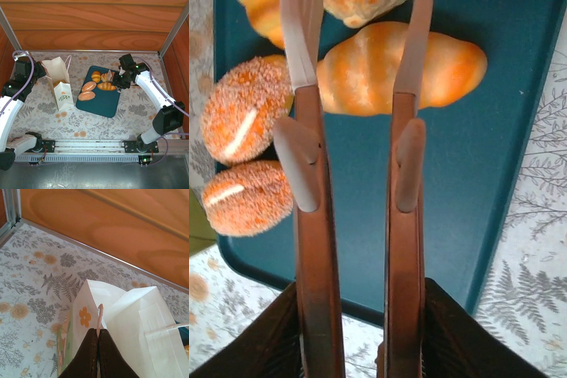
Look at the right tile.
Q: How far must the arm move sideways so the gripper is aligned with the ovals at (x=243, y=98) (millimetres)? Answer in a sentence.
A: Centering the tool tip on the ovals at (x=243, y=98) calls for a sideways translation of 87 mm to the left.
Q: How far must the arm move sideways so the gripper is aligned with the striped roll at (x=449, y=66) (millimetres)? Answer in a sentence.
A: Centering the tool tip on the striped roll at (x=449, y=66) calls for a sideways translation of 57 mm to the right.
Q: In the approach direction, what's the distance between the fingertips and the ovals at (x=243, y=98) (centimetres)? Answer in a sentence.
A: In the gripper's forward direction, the gap from the tips to the ovals at (x=243, y=98) measures 16.7 cm.
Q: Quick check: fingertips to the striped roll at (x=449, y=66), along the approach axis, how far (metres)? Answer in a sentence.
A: Along where the gripper points, the separation between its tips and the striped roll at (x=449, y=66) is 0.137 m.
